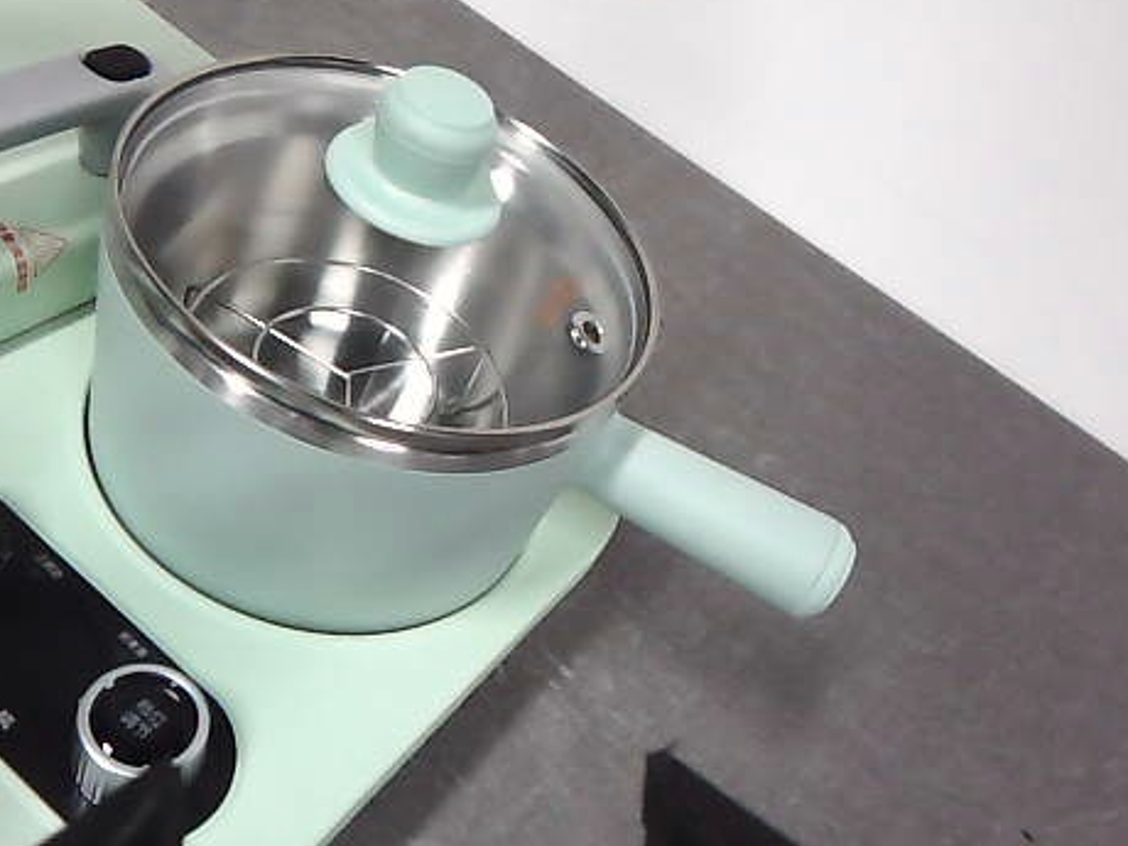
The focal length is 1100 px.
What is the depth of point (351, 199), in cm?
28.9
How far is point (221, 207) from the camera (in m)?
0.338
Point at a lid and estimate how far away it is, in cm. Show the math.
Location: (369, 194)
Endpoints: (109, 232), (652, 294)
Size in the image = √((652 − 109)² + (294 − 232)²) = 547 px
Physical size ≈ 15.5 cm
Distance from the camera = focal length × physical size / size in the image = 1100 × 15.5 / 547 = 31.2 cm
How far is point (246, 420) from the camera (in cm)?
27.0
